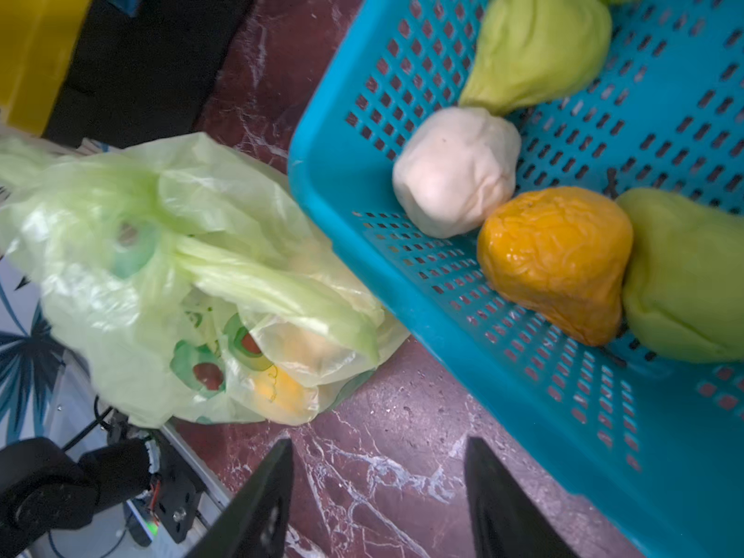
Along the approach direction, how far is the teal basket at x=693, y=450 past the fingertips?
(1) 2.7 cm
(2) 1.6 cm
(1) 2.7 cm
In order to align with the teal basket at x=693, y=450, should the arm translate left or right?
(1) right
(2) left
(1) right
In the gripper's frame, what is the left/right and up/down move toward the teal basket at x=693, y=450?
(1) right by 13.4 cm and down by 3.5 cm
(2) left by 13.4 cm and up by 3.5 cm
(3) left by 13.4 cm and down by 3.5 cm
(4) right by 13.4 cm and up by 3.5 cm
(1) right by 13.4 cm and down by 3.5 cm
